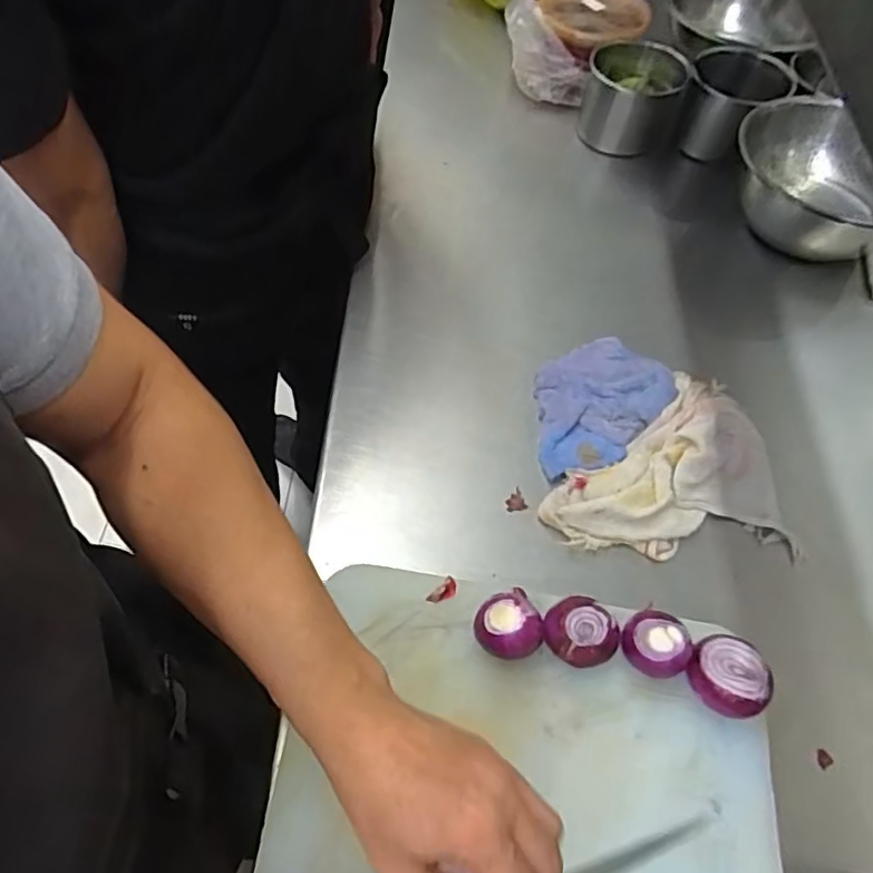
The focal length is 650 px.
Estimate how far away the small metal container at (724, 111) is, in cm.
84.9
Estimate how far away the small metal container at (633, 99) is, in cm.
86.9
